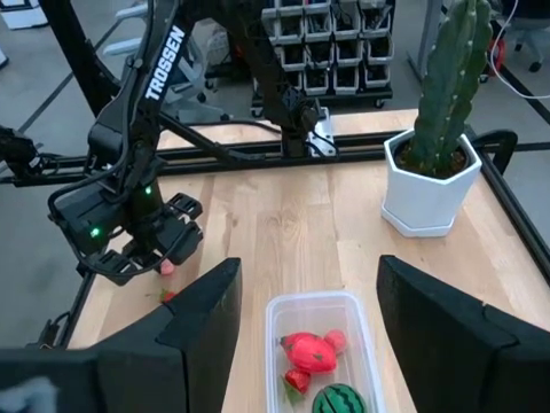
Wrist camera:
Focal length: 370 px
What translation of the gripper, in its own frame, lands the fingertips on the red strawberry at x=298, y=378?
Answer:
right 2.0 centimeters; down 30.2 centimeters; forward 26.1 centimeters
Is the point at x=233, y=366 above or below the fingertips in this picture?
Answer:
below
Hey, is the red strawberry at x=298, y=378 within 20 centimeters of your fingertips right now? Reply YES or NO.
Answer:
NO
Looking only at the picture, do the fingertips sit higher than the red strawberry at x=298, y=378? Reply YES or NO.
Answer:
YES
